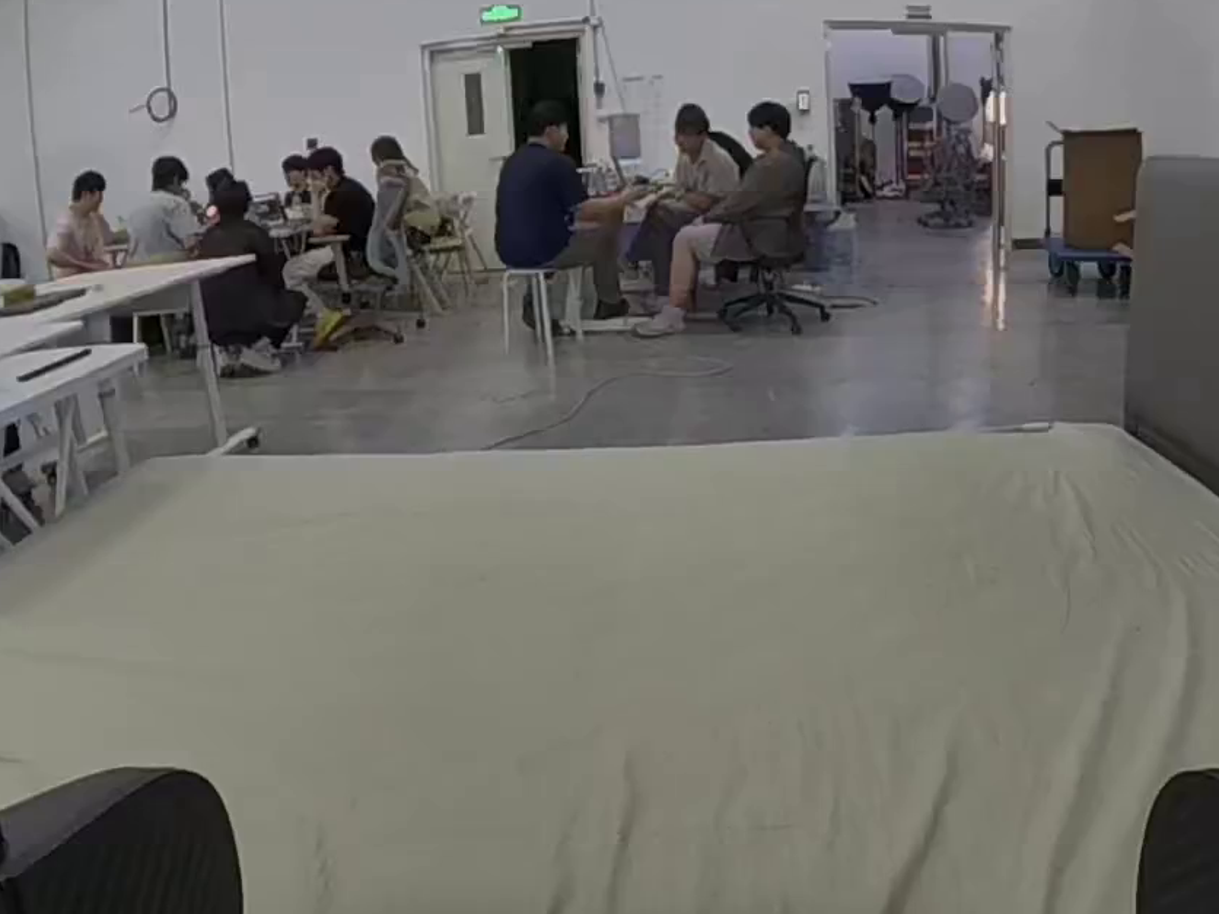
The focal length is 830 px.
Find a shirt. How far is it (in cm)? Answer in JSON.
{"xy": [535, 194], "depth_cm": 395.9}
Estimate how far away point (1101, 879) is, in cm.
50.8
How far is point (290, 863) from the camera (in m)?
0.555
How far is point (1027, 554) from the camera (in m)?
1.011
